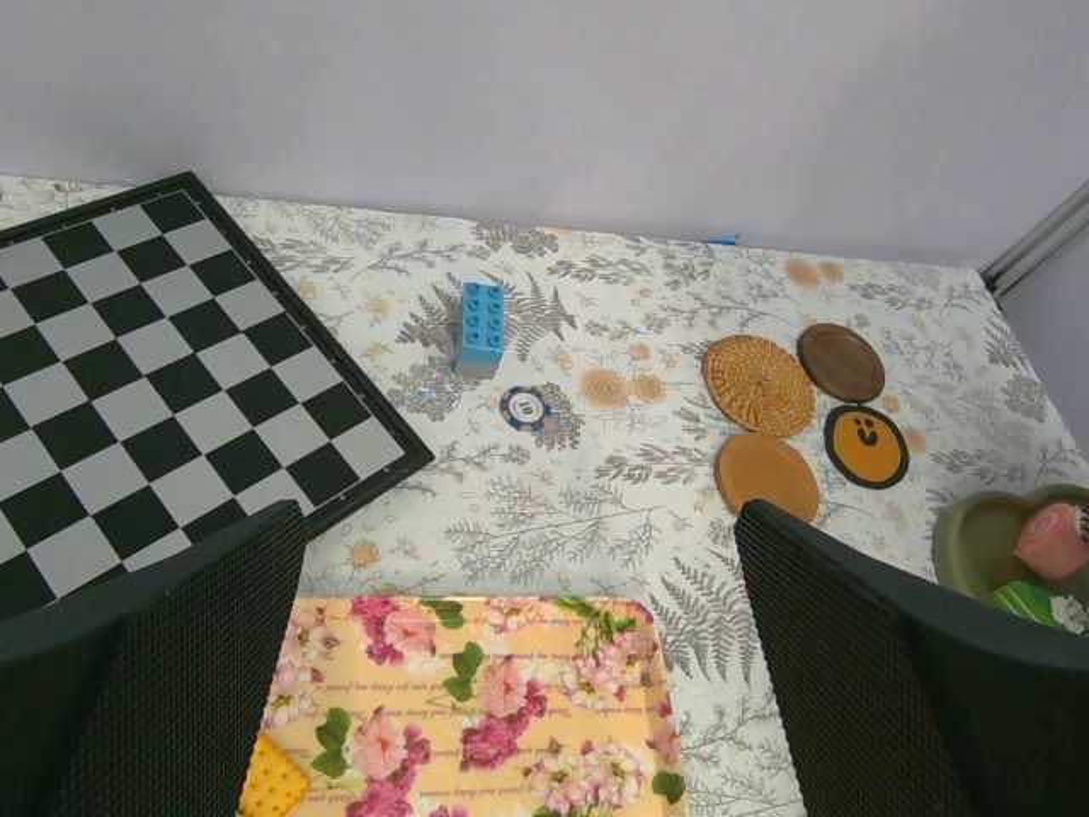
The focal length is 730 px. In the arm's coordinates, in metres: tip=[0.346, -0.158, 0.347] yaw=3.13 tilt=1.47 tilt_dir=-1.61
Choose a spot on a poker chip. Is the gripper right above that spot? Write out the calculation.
Poker chip: at (523, 404)
Going straight down, the gripper lands at: (373, 760)
Offset right in the image ≈ 0.085 m
Offset up in the image ≈ 0.259 m
Image right, in the arm's axes = (cos(yaw), sin(yaw)) = (cos(3.13), sin(3.13)) = (-1.000, 0.012)
Image up, in the arm's axes = (-sin(yaw), cos(yaw)) = (-0.012, -1.000)
Move = offset right · image right + offset up · image up = 0.085 · (-1.000, 0.012) + 0.259 · (-0.012, -1.000) = (-0.088, -0.258) m
New position = tip + move = (0.346, -0.158) + (-0.088, -0.258) = (0.258, -0.416) m
Length of the move = √((-0.088)² + (-0.258)²) = 0.273 m
Lined up (within 0.02 m)? 0.273 ≥ 0.02, so no
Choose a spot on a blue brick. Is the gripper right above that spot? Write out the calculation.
Blue brick: at (484, 298)
Going straight down, the gripper lands at: (373, 760)
Offset right in the image ≈ 0.042 m
Offset up in the image ≈ 0.324 m
Image right, in the arm's axes = (cos(yaw), sin(yaw)) = (cos(3.13), sin(3.13)) = (-1.000, 0.012)
Image up, in the arm's axes = (-sin(yaw), cos(yaw)) = (-0.012, -1.000)
Move = offset right · image right + offset up · image up = 0.042 · (-1.000, 0.012) + 0.324 · (-0.012, -1.000) = (-0.046, -0.323) m
New position = tip + move = (0.346, -0.158) + (-0.046, -0.323) = (0.300, -0.481) m
Length of the move = √((-0.046)² + (-0.323)²) = 0.326 m
Lined up (within 0.02 m)? 0.326 ≥ 0.02, so no
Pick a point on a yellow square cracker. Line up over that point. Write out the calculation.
Yellow square cracker: at (278, 783)
Going straight down, the gripper lands at: (373, 760)
Offset right in the image ≈ -0.049 m
Offset up in the image ≈ -0.016 m
Image right, in the arm's axes = (cos(yaw), sin(yaw)) = (cos(3.13), sin(3.13)) = (-1.000, 0.012)
Image up, in the arm's axes = (-sin(yaw), cos(yaw)) = (-0.012, -1.000)
Move = offset right · image right + offset up · image up = -0.049 · (-1.000, 0.012) + (-0.016) · (-0.012, -1.000) = (0.049, 0.015) m
New position = tip + move = (0.346, -0.158) + (0.049, 0.015) = (0.395, -0.143) m
Length of the move = √(0.049² + 0.015²) = 0.051 m
Lined up to begin with (within 0.02 m)? 0.051 ≥ 0.02, so no
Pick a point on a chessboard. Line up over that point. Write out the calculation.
Chessboard: at (87, 390)
Going straight down, the gripper lands at: (373, 760)
Offset right in the image ≈ -0.207 m
Offset up in the image ≈ 0.205 m
Image right, in the arm's axes = (cos(yaw), sin(yaw)) = (cos(3.13), sin(3.13)) = (-1.000, 0.012)
Image up, in the arm's axes = (-sin(yaw), cos(yaw)) = (-0.012, -1.000)
Move = offset right · image right + offset up · image up = -0.207 · (-1.000, 0.012) + 0.205 · (-0.012, -1.000) = (0.205, -0.207) m
New position = tip + move = (0.346, -0.158) + (0.205, -0.207) = (0.551, -0.365) m
Length of the move = √(0.205² + (-0.207)²) = 0.291 m
Lined up to begin with (within 0.02 m)? 0.291 ≥ 0.02, so no
